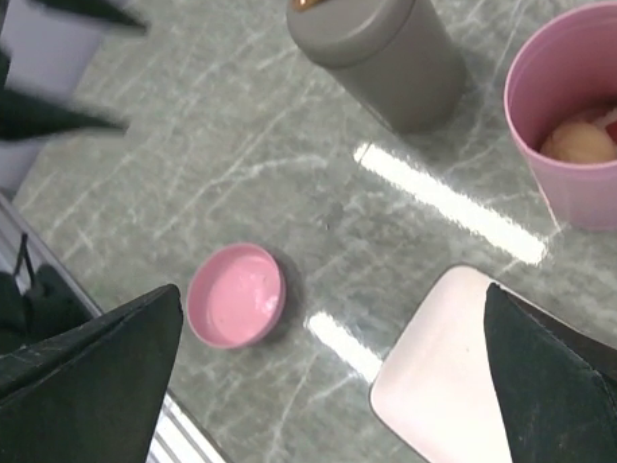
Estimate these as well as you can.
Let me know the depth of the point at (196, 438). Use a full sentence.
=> The point at (196, 438) is at a depth of 57.8 centimetres.
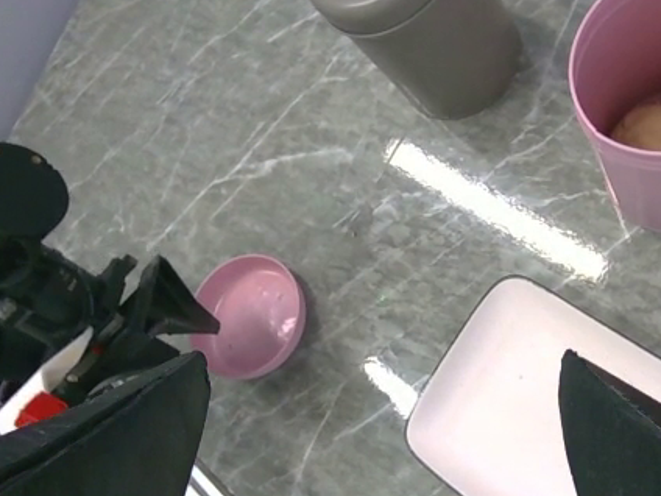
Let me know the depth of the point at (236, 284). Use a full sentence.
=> The point at (236, 284) is at a depth of 57.8 centimetres.
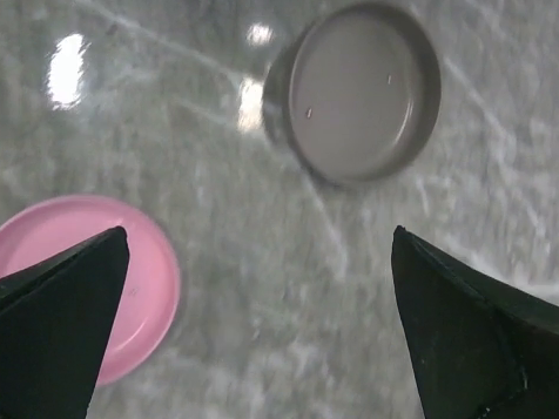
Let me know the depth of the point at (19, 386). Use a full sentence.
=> The point at (19, 386) is at a depth of 9.0 centimetres.
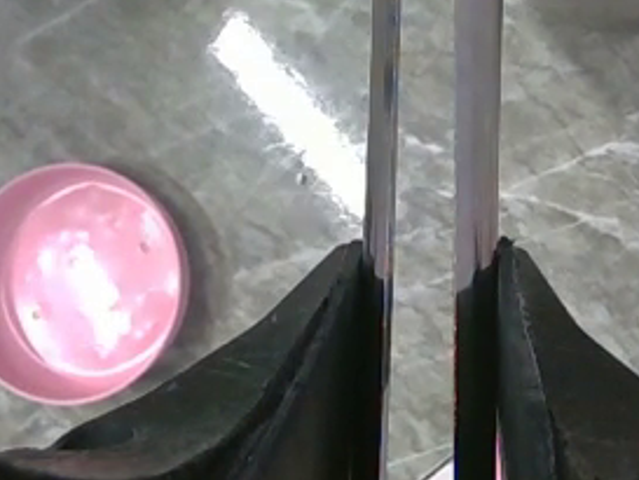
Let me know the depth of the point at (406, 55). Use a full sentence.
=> The point at (406, 55) is at a depth of 41.0 centimetres.
